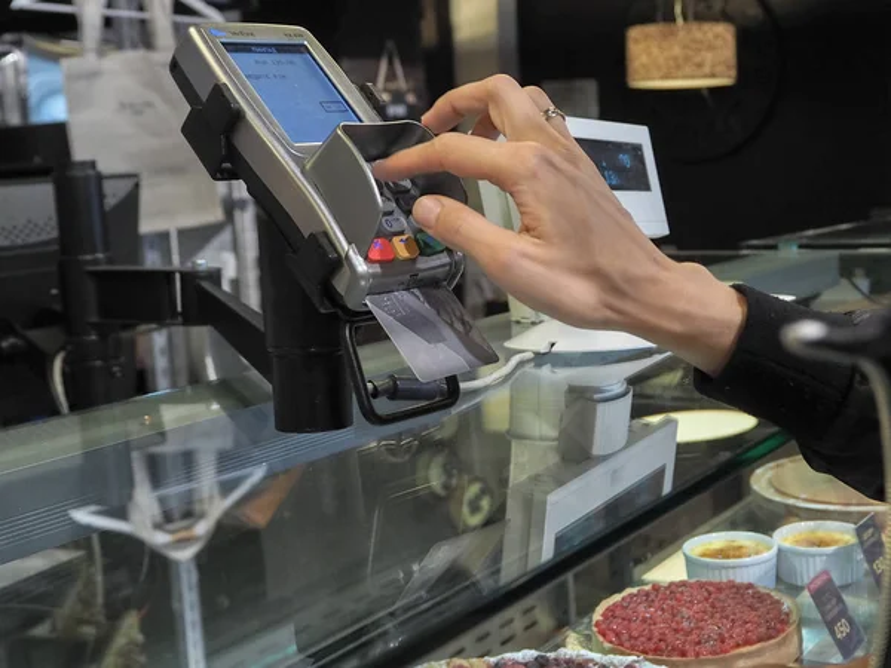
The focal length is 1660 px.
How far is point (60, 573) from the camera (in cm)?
107.0
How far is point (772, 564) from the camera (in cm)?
154.2
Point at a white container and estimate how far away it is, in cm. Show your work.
Position in the image: (732, 567)
Edge pixels: (683, 557), (775, 563)
Span in pixels = sqrt((775 - 683)**2 + (563 - 557)**2) = 92 px
Actual span ~ 8.4 cm
Distance = focal length * actual span / span in pixels = 1660 * 8.4 / 92 = 151.6 cm
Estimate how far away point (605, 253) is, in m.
0.885
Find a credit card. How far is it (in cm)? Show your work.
Position in the image: (432, 331)
Edge pixels: (369, 296), (484, 365)
Span in pixels = sqrt((484 - 369)**2 + (365 - 296)**2) = 134 px
Actual span ~ 8.0 cm
Distance = focal length * actual span / span in pixels = 1660 * 8.0 / 134 = 99.1 cm
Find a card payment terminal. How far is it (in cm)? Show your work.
Position in the image: (317, 199)
Edge pixels: (236, 24), (415, 413)
Span in pixels = sqrt((415 - 236)**2 + (413 - 24)**2) = 428 px
Actual span ~ 25.5 cm
Distance = focal length * actual span / span in pixels = 1660 * 25.5 / 428 = 98.9 cm
